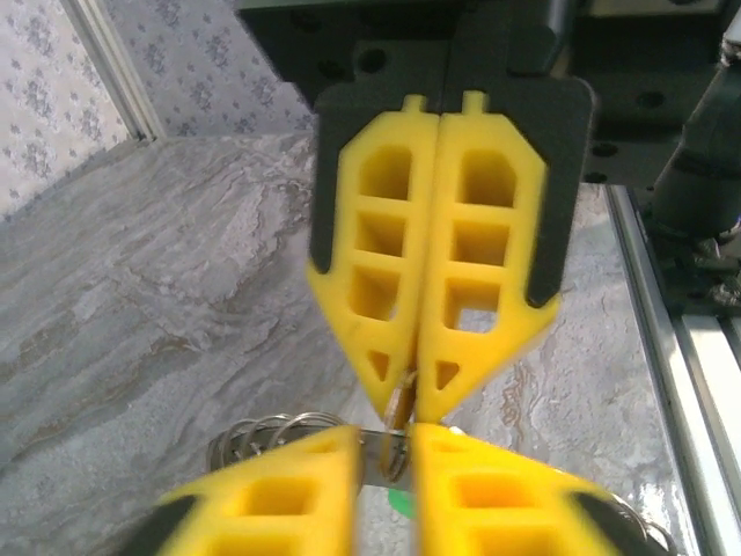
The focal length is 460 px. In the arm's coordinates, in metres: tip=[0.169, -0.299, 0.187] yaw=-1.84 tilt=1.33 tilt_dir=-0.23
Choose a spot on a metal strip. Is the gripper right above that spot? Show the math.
Metal strip: pixel (703, 481)
Where the gripper would land: (385, 458)
Gap right in the picture ≈ 0.145 m
Gap up in the picture ≈ 0.068 m (measured in the arm's xy plane; from this camera angle, the point appears below the landing spot)
Picture right, in the arm's axes = (cos(yaw), sin(yaw)) = (cos(-1.84), sin(-1.84)) = (-0.266, -0.964)
Picture up, in the arm's axes = (-sin(yaw), cos(yaw)) = (0.964, -0.266)
Move = gap right · picture right + gap up · picture up = 0.145 · (-0.266, -0.964) + 0.068 · (0.964, -0.266) = (0.027, -0.158) m
Target = tip + move = (0.169, -0.299) + (0.027, -0.158) = (0.196, -0.457) m
Length of the move = √(0.027² + (-0.158)²) = 0.160 m
Lined up (within 0.02 m)? 0.160 ≥ 0.02, so no
